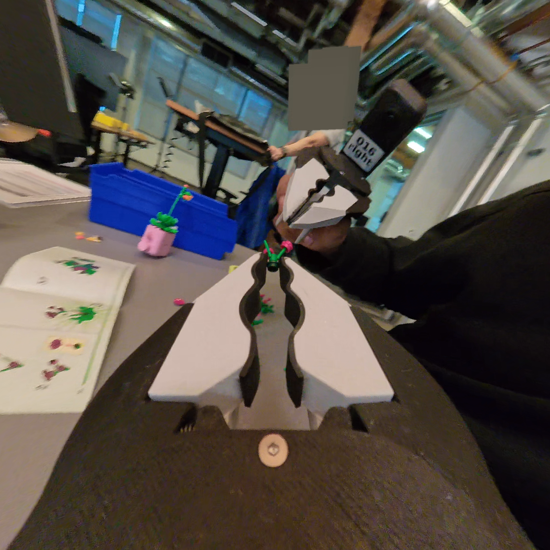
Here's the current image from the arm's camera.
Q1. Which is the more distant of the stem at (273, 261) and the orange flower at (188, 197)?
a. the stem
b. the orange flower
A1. b

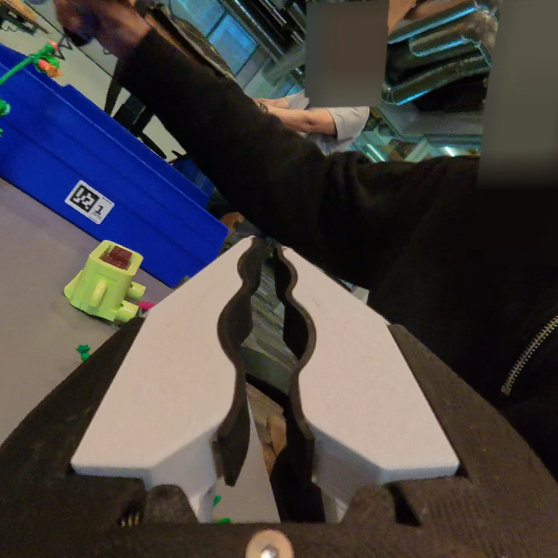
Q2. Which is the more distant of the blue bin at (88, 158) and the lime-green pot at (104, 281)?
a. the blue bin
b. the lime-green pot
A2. a

